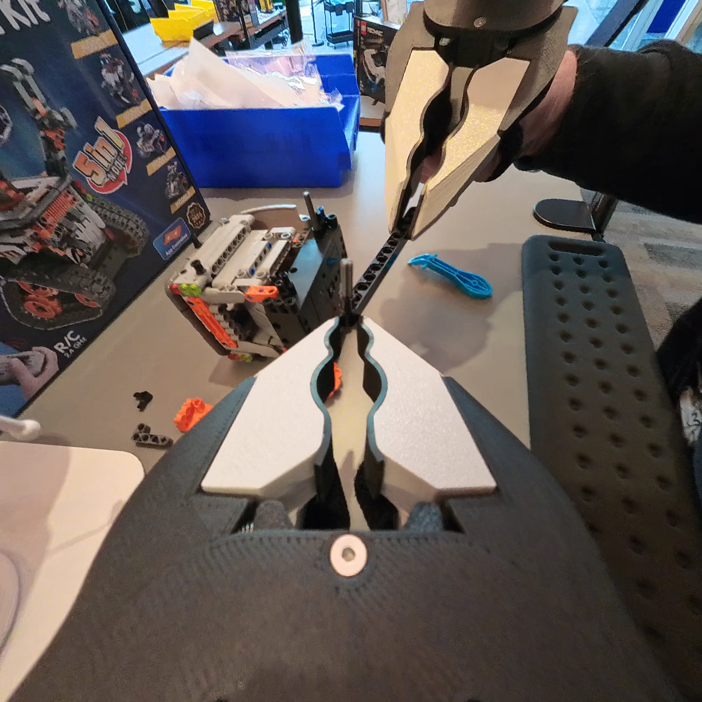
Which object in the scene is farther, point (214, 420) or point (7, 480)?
point (7, 480)

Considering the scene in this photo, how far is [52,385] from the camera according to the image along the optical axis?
277mm

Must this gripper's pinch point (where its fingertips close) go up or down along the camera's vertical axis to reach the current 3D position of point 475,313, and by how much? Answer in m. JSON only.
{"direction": "up", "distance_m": 0.023}

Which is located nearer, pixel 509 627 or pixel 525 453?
pixel 509 627

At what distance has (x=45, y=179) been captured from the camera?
0.238m

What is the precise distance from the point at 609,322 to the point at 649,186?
4.94 inches

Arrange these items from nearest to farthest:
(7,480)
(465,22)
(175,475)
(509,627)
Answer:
1. (509,627)
2. (175,475)
3. (465,22)
4. (7,480)

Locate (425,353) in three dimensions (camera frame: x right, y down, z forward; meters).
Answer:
(0.070, 0.002, 0.280)

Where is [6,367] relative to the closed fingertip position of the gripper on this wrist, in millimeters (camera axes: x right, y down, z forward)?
(-287, 29, 94)

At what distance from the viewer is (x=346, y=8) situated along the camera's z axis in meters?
3.956

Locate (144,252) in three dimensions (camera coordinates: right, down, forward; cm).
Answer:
(-23.0, -11.1, 32.9)

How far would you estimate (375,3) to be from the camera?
479.8 cm

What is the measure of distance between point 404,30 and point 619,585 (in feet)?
1.124

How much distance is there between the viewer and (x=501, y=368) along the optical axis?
268 millimetres

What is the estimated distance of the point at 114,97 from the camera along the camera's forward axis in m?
0.268

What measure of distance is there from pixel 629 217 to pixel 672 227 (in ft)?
0.779

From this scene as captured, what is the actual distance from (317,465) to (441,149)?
22.4 centimetres

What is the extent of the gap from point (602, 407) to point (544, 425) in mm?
45

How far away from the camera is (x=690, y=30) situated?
97.98 inches

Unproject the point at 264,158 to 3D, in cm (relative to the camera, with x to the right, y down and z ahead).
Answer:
(-12.1, -27.0, 41.2)

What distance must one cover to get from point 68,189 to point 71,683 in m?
0.349

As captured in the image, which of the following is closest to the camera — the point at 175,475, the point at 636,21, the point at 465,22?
the point at 175,475

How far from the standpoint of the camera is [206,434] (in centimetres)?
7.5

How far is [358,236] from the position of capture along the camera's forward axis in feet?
1.247

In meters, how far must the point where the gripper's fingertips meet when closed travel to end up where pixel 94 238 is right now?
0.291

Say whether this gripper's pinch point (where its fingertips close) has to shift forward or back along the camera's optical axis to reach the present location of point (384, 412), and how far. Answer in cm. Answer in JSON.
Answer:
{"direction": "back", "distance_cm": 7.0}

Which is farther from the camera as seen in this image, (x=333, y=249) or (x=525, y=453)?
(x=333, y=249)
